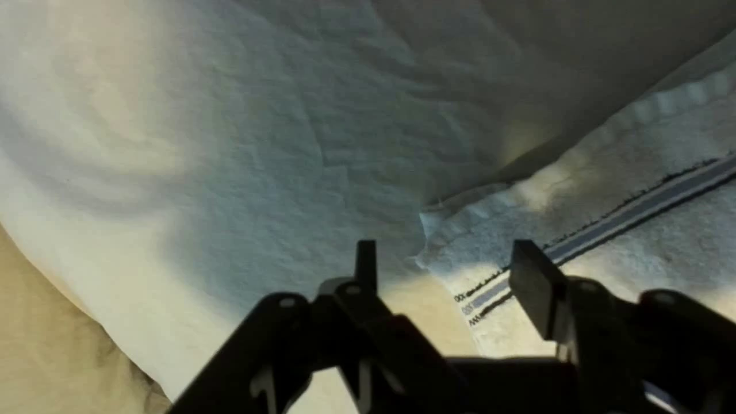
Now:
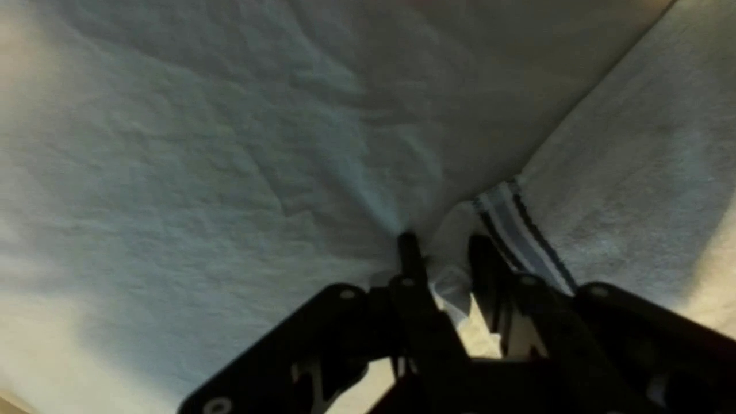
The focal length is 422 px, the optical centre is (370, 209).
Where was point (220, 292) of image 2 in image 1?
[256, 223]
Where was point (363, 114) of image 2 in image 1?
[410, 85]
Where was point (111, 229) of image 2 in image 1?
[175, 149]
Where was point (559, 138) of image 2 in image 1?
[588, 140]
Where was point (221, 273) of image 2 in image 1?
[259, 206]
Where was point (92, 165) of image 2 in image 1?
[169, 90]
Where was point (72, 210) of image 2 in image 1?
[146, 127]
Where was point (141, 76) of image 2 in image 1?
[225, 19]
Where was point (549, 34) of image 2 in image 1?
[598, 41]
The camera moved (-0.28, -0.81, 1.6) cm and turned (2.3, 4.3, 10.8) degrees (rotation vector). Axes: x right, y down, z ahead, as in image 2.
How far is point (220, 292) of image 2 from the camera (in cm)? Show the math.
Same point in image 1: (256, 223)
Lens distortion: small
Without the rotation = (256, 223) rotated by (-2.3, -4.3, -10.8) degrees = (227, 265)
Parallax in y = 265 - 292 = -27 px
Pixels from centre = 265 - 209 = 56 px
Depth = (focal length * move down - pixels from centre * move ahead) / parallax = (422 * (-0.81) - 56 * 1.6) / (-27) = (-341.82 - 89.6) / (-27) = -431.42 / (-27) = 16.0 cm
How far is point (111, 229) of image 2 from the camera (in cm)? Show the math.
Same point in image 1: (175, 149)
Lens distortion: small
Without the rotation = (175, 149) rotated by (-2.3, -4.3, -10.8) degrees = (129, 206)
Parallax in y = 206 - 229 = -23 px
Pixels from centre = 206 - 209 = -3 px
Depth = (focal length * move down - pixels from centre * move ahead) / parallax = (422 * (-0.81) - (-3) * 1.6) / (-23) = (-341.82 - (-4.8)) / (-23) = -337.02 / (-23) = 14.7 cm
